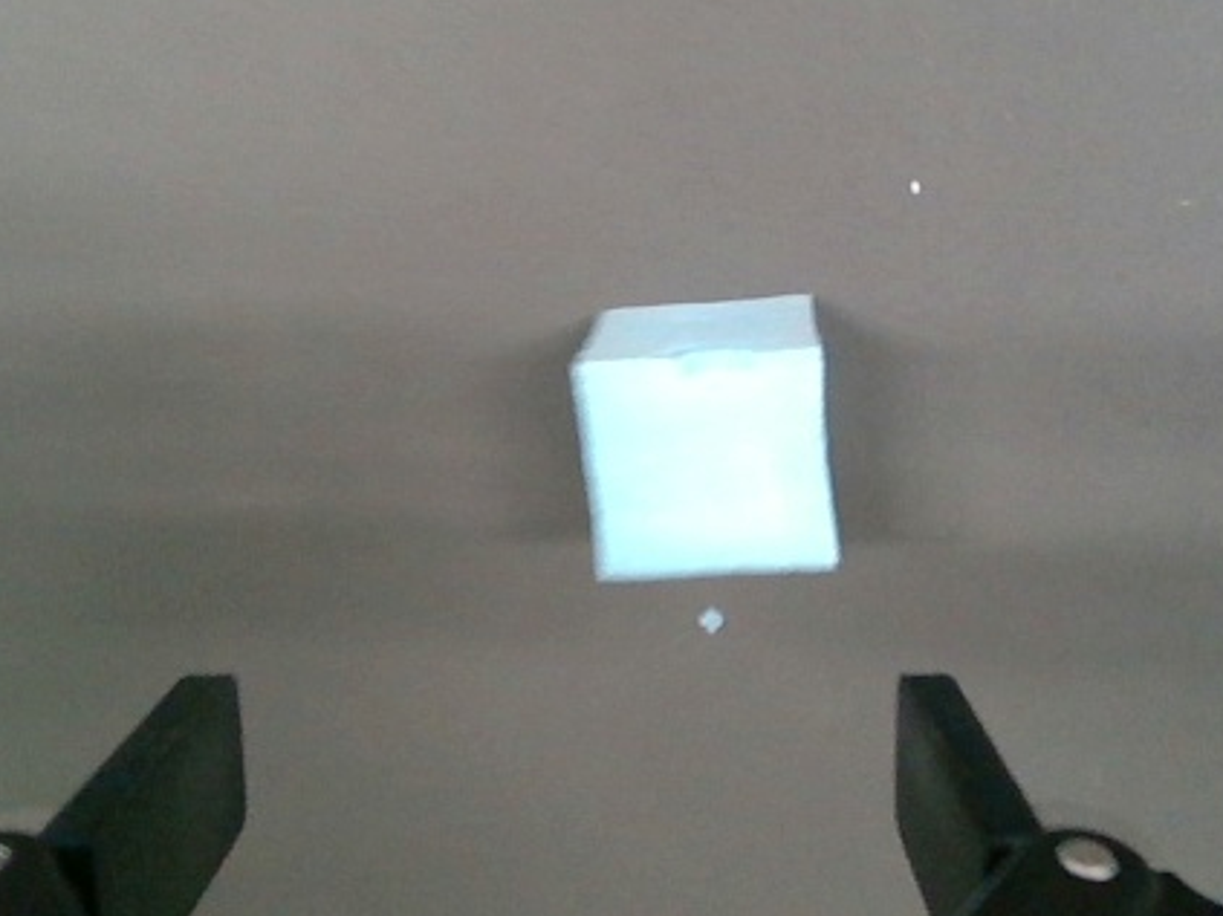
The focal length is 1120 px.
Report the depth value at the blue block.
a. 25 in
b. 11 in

b

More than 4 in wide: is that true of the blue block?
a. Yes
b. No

b

